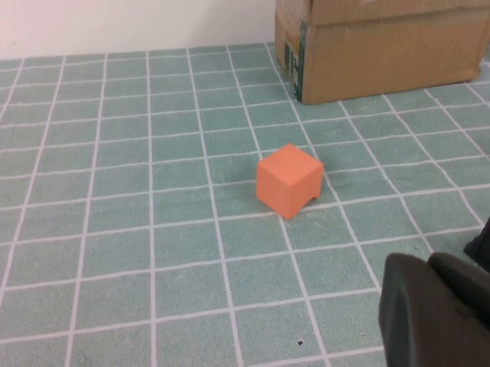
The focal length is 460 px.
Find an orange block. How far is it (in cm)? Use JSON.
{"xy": [289, 173], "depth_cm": 33.4}
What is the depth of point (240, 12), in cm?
56.2
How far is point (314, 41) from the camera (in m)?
0.430
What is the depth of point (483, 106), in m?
0.465
